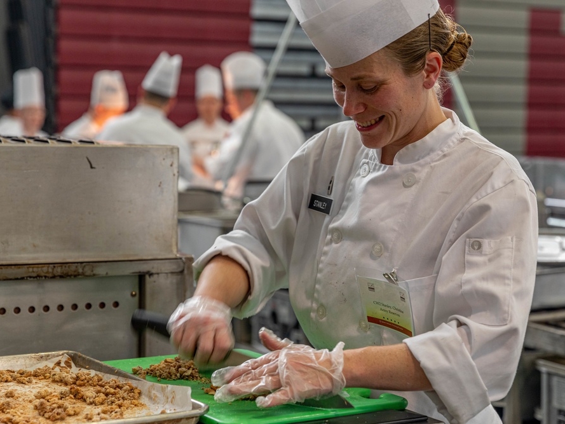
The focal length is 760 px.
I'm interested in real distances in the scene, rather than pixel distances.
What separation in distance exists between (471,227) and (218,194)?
2434mm

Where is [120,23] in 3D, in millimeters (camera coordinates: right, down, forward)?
(-1241, -1441, 5846)

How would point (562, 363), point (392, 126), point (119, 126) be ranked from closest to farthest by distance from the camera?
point (392, 126)
point (562, 363)
point (119, 126)

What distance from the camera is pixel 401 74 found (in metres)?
1.32

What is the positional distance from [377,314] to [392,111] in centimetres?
37

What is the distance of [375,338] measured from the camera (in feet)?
4.61

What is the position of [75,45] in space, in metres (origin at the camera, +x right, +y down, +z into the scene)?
(-1.56, -1.25, 5.73)

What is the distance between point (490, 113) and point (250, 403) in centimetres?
632

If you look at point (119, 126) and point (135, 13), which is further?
point (135, 13)

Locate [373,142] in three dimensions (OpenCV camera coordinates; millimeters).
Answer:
(165, -126, 1384)

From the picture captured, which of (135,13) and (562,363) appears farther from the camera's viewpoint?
(135,13)

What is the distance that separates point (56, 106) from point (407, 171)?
197 inches

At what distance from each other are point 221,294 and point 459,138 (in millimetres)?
534

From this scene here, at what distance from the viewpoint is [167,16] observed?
237 inches

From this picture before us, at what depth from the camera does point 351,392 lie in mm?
1265

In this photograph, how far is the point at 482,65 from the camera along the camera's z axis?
7.01 m

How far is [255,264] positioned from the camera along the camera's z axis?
5.03 ft

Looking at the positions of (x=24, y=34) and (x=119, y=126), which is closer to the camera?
(x=119, y=126)

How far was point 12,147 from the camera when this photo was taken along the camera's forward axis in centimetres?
151

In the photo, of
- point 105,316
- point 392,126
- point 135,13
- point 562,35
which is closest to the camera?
point 392,126

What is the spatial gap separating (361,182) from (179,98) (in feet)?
16.5

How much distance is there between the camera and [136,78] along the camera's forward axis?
19.8 ft

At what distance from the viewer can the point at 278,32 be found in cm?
639
